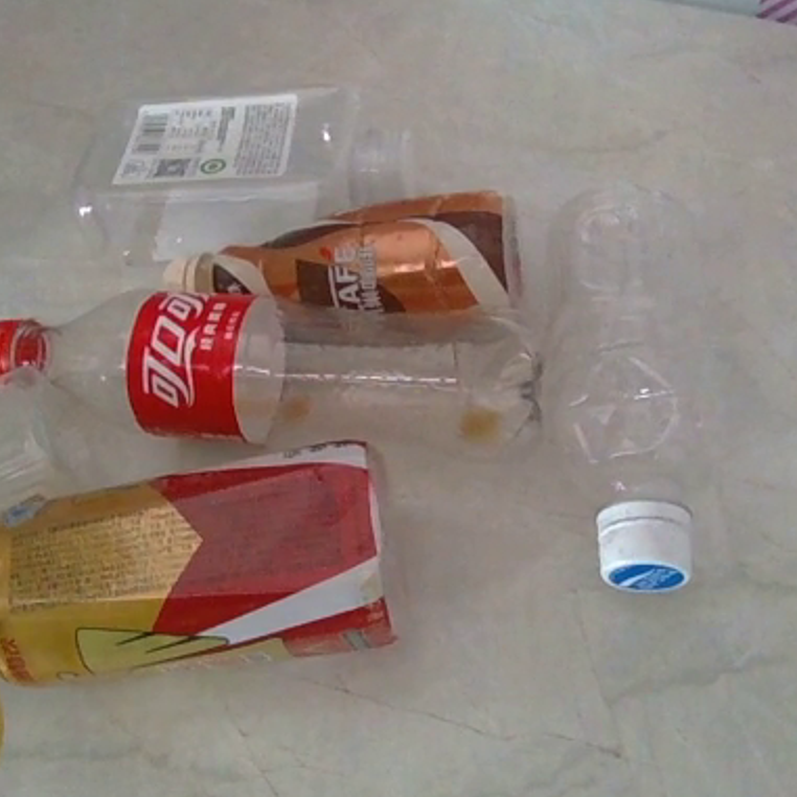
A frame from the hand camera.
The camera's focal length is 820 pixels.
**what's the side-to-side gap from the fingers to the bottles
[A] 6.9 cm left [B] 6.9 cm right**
A

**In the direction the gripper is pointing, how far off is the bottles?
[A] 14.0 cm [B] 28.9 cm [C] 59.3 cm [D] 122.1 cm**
A

